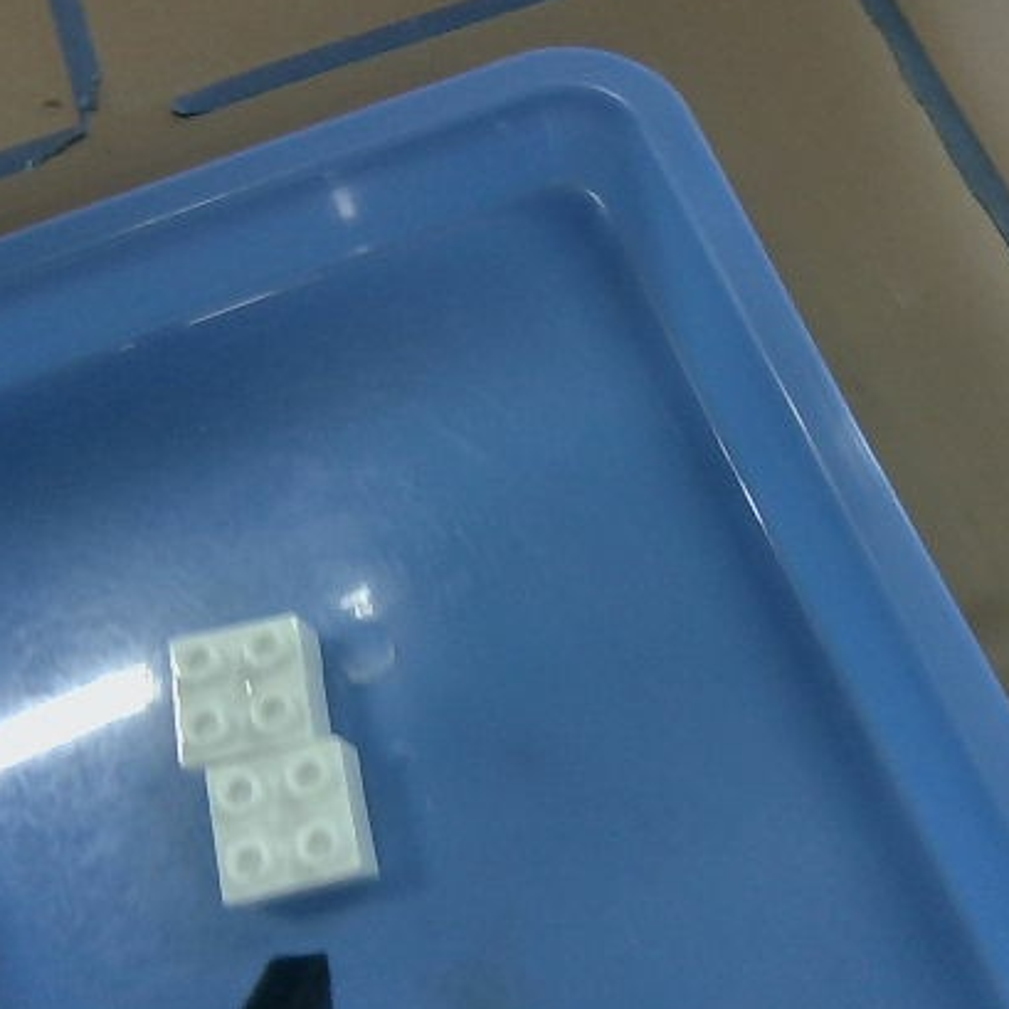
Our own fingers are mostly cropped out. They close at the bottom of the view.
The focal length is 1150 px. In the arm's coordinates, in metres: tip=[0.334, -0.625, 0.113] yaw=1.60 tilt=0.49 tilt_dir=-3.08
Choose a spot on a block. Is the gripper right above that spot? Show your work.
Block: pixel (247, 682)
Spot straight below the gripper: (654, 995)
Offset right in the picture ~ -0.094 m
Offset up in the picture ~ 0.071 m
Picture right, in the arm's axes = (cos(yaw), sin(yaw)) = (cos(1.60), sin(1.60)) = (-0.029, 1.000)
Picture up, in the arm's axes = (-sin(yaw), cos(yaw)) = (-1.000, -0.029)
Move = offset right * picture right + offset up * picture up = -0.094 * (-0.029, 1.000) + 0.071 * (-1.000, -0.029) = (-0.068, -0.096) m
Goal = tip + move = (0.334, -0.625) + (-0.068, -0.096) = (0.266, -0.721) m
Distance to move = sqrt((-0.068)**2 + (-0.096)**2) = 0.118 m
Lined up (within 0.02 m)? 0.118 >= 0.02, so no
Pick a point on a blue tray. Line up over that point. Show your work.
Blue tray: pixel (450, 378)
Spot straight below the gripper: (654, 995)
Offset right in the picture ~ -0.050 m
Offset up in the picture ~ 0.161 m
Picture right, in the arm's axes = (cos(yaw), sin(yaw)) = (cos(1.60), sin(1.60)) = (-0.029, 1.000)
Picture up, in the arm's axes = (-sin(yaw), cos(yaw)) = (-1.000, -0.029)
Move = offset right * picture right + offset up * picture up = -0.050 * (-0.029, 1.000) + 0.161 * (-1.000, -0.029) = (-0.160, -0.055) m
Goal = tip + move = (0.334, -0.625) + (-0.160, -0.055) = (0.174, -0.680) m
Distance to move = sqrt((-0.160)**2 + (-0.055)**2) = 0.169 m
Lined up already (within 0.02 m)? 0.169 >= 0.02, so no
